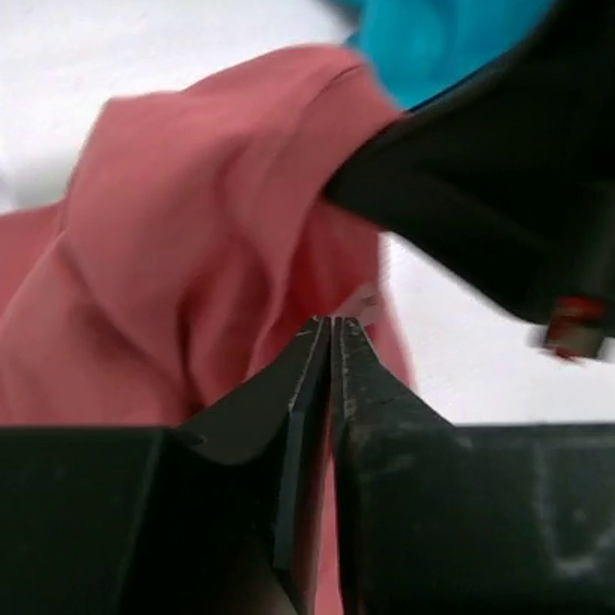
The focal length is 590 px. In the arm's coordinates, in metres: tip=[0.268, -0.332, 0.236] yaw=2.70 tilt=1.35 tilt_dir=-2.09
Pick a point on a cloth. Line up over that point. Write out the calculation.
Cloth: at (119, 305)
Spot straight below the gripper: (225, 451)
Offset right in the image ≈ -0.057 m
Offset up in the image ≈ 0.024 m
Image right, in the arm's axes = (cos(yaw), sin(yaw)) = (cos(2.70), sin(2.70)) = (-0.904, 0.427)
Image up, in the arm's axes = (-sin(yaw), cos(yaw)) = (-0.427, -0.904)
Move = offset right · image right + offset up · image up = -0.057 · (-0.904, 0.427) + 0.024 · (-0.427, -0.904) = (0.041, -0.046) m
Goal = tip + move = (0.268, -0.332) + (0.041, -0.046) = (0.309, -0.378) m
Length of the move = √(0.041² + (-0.046)²) = 0.062 m
Lined up before moving (within 0.02 m)? 0.062 ≥ 0.02, so no
